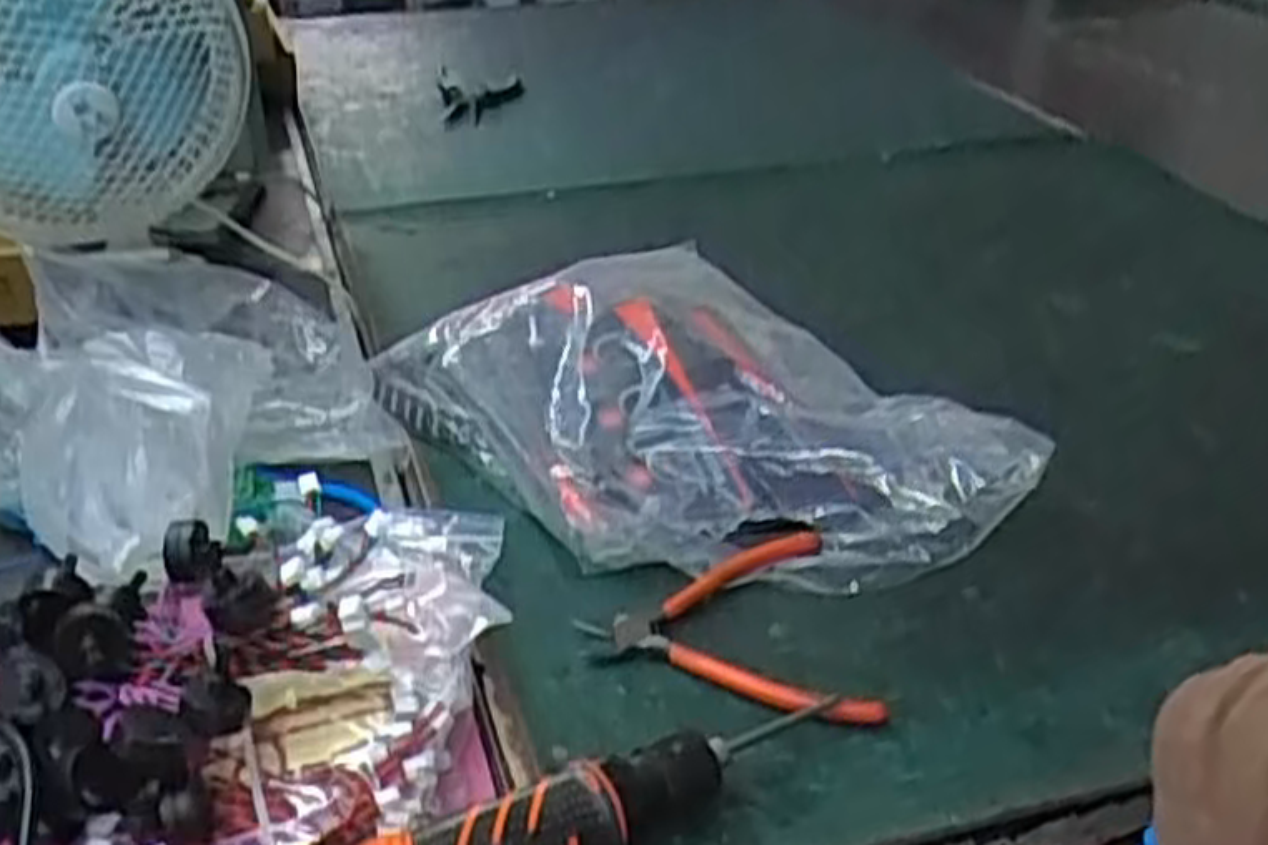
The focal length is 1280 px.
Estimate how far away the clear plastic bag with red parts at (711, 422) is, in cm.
75.7
